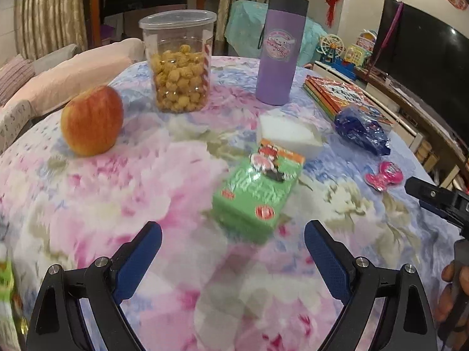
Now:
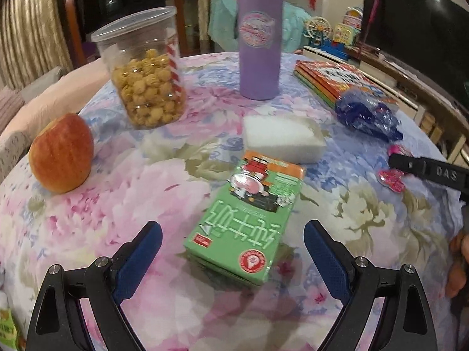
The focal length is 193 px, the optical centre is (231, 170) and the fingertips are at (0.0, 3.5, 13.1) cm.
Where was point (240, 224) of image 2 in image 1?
[256, 188]
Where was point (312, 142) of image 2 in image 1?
[312, 142]
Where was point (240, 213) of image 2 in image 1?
[257, 180]
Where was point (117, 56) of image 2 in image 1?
[156, 45]
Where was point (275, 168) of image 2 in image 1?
[283, 154]
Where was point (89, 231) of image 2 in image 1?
[115, 189]
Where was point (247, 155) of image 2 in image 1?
[263, 142]
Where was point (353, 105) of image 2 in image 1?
[350, 119]
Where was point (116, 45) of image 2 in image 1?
[156, 35]
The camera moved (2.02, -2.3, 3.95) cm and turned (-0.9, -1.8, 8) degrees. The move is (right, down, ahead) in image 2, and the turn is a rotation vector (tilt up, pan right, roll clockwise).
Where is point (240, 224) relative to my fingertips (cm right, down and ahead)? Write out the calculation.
Match in image 1: (256, 188)
Lens distortion: small
With the camera's turn undone = (256, 188) rotated by (0.9, 1.8, -8) degrees = (264, 181)
Parallax in y = 181 - 224 = -43 px
Pixels from centre = 181 - 170 = 11 px
Depth = (focal length × move down - pixels from centre × move ahead) / parallax = (193 × (-2.3) - 11 × 3.95) / (-43) = (-443.9 - 43.45) / (-43) = -487.35 / (-43) = 11.3 cm
Right of the camera ≈ 0.6 cm
Down from the camera ≈ 3.3 cm
From the fingertips = (right, down, depth) - fingertips = (0.6, 3.3, 11.3) - (0.0, 3.5, 13.1) = (0.6, -0.2, -1.8) cm
Between the fingers? yes
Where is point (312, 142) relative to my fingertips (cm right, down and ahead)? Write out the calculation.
Match in image 1: (312, 142)
Lens distortion: too large to triangulate
Depth by eye ≈ 16.9 cm
Right of the camera ≈ 7.7 cm
Down from the camera ≈ -2.6 cm
From the fingertips = (right, down, depth) - fingertips = (7.7, -2.6, 16.9) - (0.0, 3.5, 13.1) = (7.7, -6.1, 3.8) cm
Between the fingers? no
